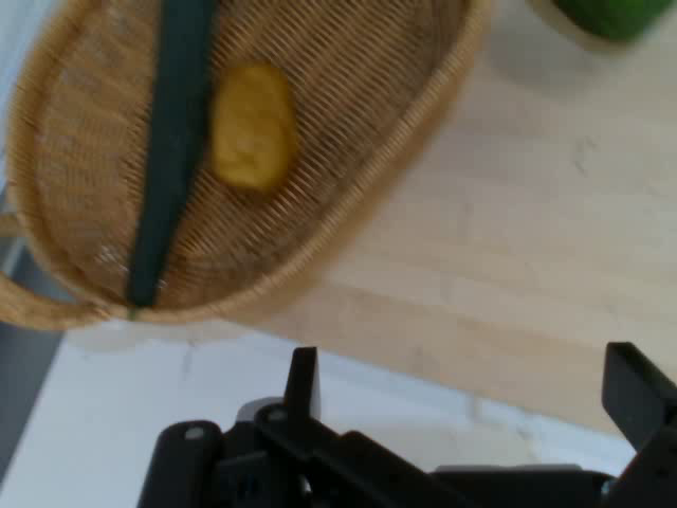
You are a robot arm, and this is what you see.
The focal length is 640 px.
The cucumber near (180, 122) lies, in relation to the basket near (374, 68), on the left side of it in the image.
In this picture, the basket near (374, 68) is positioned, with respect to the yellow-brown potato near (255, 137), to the right.
